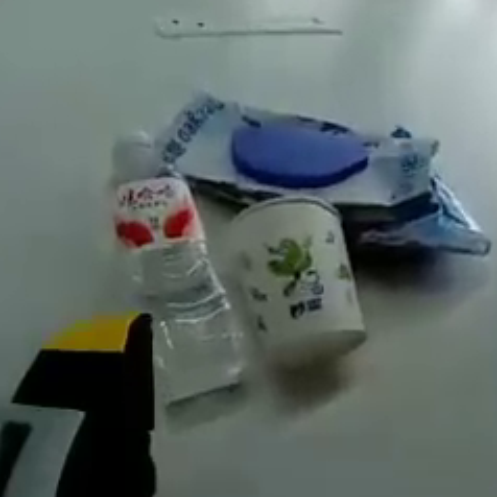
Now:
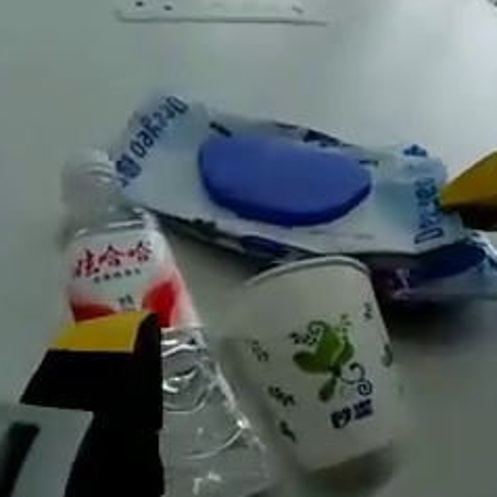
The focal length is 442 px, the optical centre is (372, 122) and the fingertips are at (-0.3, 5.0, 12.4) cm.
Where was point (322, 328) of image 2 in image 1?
[291, 244]
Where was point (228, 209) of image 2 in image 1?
[250, 177]
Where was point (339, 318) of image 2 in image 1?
[304, 238]
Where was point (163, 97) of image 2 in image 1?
[205, 97]
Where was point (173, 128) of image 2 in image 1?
[212, 120]
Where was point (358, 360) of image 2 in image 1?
[314, 269]
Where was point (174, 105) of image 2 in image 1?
[213, 103]
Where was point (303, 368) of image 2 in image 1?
[274, 272]
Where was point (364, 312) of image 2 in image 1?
[327, 237]
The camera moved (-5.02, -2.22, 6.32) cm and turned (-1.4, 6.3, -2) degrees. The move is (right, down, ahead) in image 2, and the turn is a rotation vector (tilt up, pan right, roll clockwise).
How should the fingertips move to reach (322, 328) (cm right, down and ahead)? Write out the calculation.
In image 1: (291, 244)
Lens distortion: too large to triangulate
Estimated depth ≈ 15.6 cm
Right of the camera ≈ -1.9 cm
Down from the camera ≈ 7.9 cm
From the fingertips = (right, down, depth) - fingertips = (-1.9, 7.9, 15.6) - (-0.3, 5.0, 12.4) = (-1.6, 2.9, 3.2) cm
Between the fingers? no
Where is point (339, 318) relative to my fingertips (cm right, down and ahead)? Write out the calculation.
In image 1: (304, 238)
Lens distortion: too large to triangulate
Estimated depth ≈ 16.1 cm
Right of the camera ≈ -1.3 cm
Down from the camera ≈ 7.7 cm
From the fingertips = (right, down, depth) - fingertips = (-1.3, 7.7, 16.1) - (-0.3, 5.0, 12.4) = (-1.0, 2.7, 3.7) cm
Between the fingers? no
